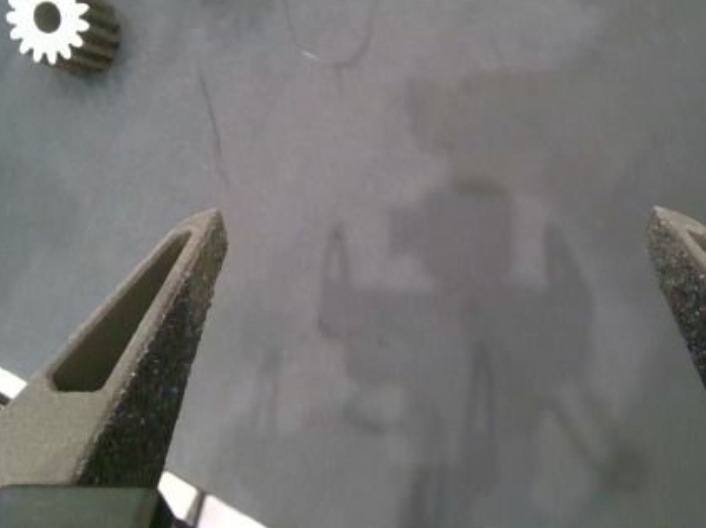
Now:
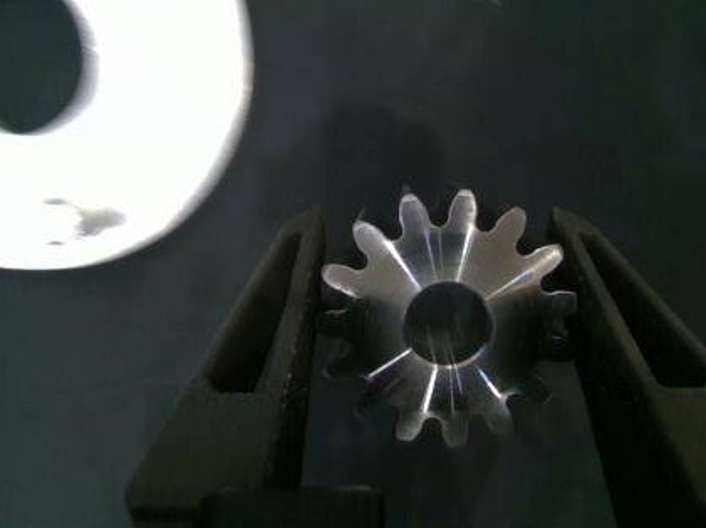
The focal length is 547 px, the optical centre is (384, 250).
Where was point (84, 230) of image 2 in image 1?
out of view
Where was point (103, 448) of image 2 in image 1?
[205, 88]
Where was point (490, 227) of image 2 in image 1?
on the gripper
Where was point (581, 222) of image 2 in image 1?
on the gripper
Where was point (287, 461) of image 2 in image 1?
on the gripper
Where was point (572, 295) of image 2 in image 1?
on the gripper
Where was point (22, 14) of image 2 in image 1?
out of view
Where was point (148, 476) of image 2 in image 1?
on the gripper
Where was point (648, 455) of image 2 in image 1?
on the gripper
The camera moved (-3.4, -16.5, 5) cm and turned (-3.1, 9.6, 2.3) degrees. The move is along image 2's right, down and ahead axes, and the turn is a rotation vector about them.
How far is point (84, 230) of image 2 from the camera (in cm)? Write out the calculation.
In image 1: out of view, so can't triangulate
Estimated depth ≈ 18.0 cm
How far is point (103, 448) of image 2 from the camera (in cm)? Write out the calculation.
In image 1: (205, 88)
Lens distortion: small
Without the rotation = (205, 88) rotated by (3.1, -9.6, -2.3) degrees = (84, 52)
Disparity in y = 52 − 448 = -396 px
Pixels from centre = 52 − 250 = -198 px
Depth = (focal length × move down − pixels from centre × move ahead) / disparity = (547 × (-16.5) − (-198) × 5) / (-396) = (-9025.5 − (-990)) / (-396) = -8035.5 / (-396) = 20.3 cm
